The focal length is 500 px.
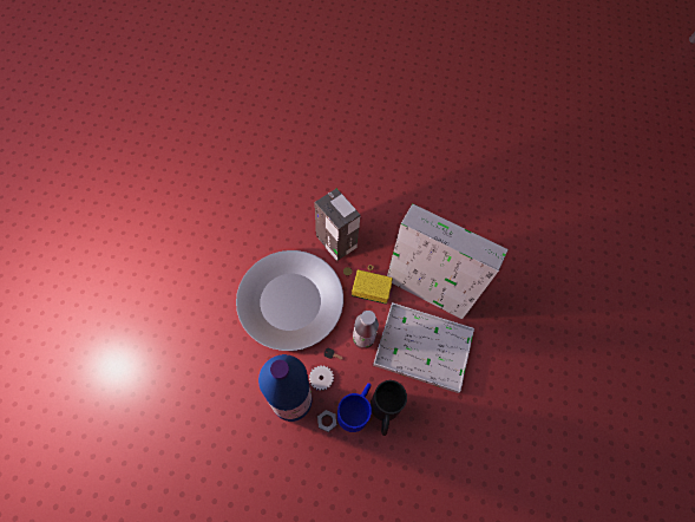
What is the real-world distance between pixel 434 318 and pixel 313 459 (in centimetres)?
41.9

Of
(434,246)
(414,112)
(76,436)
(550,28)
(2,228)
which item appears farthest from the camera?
(550,28)

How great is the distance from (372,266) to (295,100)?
22.48 inches

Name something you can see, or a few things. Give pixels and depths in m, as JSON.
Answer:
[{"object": "bottle", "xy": [365, 330], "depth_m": 1.057}, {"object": "plate", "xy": [289, 300], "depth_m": 1.206}, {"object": "mug", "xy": [388, 402], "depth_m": 1.113}, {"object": "tray", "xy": [424, 347], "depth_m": 1.169}]

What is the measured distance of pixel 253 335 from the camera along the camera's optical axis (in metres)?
1.15

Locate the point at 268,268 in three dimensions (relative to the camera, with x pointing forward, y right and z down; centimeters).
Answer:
(122.9, -19.3, 1.9)

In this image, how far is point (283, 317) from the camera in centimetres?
118.8

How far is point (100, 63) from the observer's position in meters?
1.51

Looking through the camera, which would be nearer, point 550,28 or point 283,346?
point 283,346

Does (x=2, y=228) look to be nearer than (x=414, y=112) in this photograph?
Yes

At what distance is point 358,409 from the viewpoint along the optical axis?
1.10 m

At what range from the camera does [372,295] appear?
3.888ft

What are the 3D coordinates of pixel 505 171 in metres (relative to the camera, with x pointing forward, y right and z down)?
(1.390, 0.439, -0.247)

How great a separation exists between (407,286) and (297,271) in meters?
0.27

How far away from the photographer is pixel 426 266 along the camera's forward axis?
1.07 metres

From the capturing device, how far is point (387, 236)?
1292 mm

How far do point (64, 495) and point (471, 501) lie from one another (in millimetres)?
825

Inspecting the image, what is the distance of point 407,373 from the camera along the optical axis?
114.2cm
